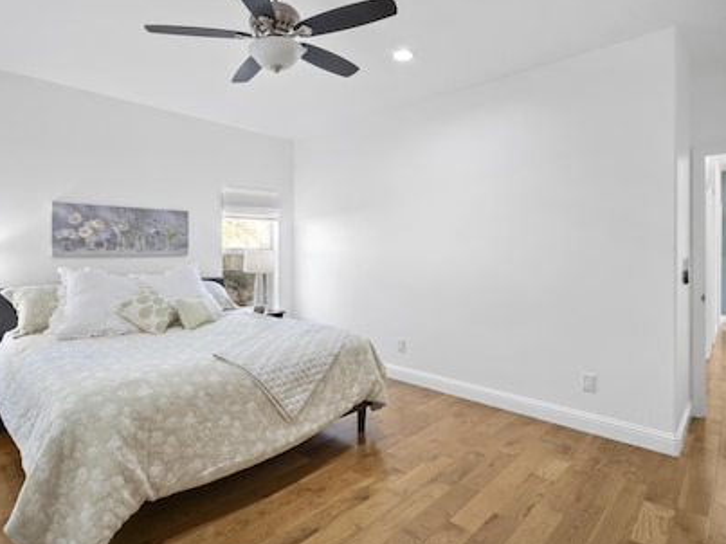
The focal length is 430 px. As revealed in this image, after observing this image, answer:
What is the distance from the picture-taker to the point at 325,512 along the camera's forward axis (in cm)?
213

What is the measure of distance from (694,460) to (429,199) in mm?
2535

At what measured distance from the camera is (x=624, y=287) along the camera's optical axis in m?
3.11

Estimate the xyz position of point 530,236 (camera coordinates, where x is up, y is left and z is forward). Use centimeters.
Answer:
(28, -124, 346)

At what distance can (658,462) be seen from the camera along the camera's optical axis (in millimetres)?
2865

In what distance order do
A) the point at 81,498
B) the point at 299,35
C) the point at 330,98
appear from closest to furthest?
the point at 81,498 → the point at 299,35 → the point at 330,98

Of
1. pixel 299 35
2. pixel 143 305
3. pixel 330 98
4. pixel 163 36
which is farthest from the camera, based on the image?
pixel 330 98

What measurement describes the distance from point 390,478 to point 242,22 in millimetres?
2785

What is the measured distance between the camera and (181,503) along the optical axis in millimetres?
2130

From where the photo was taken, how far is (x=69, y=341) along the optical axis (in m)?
2.62

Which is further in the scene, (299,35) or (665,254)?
(665,254)

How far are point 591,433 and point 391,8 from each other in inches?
118

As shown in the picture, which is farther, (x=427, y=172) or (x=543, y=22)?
(x=427, y=172)

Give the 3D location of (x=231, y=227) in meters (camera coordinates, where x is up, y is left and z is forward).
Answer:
(0.51, 1.53, 4.69)

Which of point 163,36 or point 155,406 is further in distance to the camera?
point 163,36

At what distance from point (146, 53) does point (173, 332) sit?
6.50 ft

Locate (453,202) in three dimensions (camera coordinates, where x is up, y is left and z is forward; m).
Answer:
(0.62, -0.74, 3.86)

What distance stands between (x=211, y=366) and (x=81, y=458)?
0.70m

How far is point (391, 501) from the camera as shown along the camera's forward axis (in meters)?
2.27

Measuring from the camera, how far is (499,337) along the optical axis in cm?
365

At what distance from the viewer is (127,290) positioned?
313cm

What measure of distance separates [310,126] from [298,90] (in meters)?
1.02

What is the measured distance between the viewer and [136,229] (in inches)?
148
